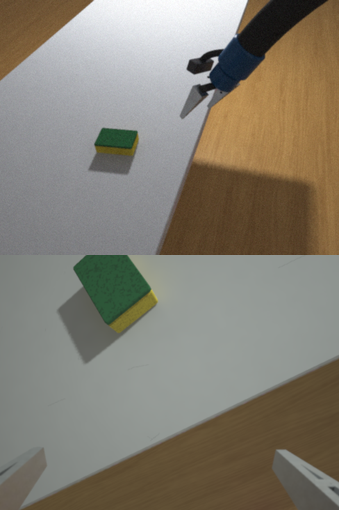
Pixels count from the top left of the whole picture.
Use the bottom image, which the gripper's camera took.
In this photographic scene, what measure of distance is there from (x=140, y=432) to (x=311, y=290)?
220mm

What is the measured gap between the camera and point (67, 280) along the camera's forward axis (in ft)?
0.98

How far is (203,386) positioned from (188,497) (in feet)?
3.11

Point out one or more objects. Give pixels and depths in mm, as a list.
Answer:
- sponge (115, 284): 238 mm

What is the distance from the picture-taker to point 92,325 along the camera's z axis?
10.83 inches

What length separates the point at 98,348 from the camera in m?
0.27

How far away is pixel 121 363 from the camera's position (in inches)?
10.00

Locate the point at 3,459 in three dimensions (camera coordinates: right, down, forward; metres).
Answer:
(-0.229, 0.106, 0.277)

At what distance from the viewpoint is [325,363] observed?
0.657ft

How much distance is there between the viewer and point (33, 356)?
29.4 cm

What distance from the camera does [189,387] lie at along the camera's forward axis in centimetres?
22.7

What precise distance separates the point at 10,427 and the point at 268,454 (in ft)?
3.17

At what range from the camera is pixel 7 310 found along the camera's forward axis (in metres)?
0.32

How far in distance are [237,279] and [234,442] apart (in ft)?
2.89

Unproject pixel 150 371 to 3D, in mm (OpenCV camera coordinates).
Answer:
(-22, -12, 242)
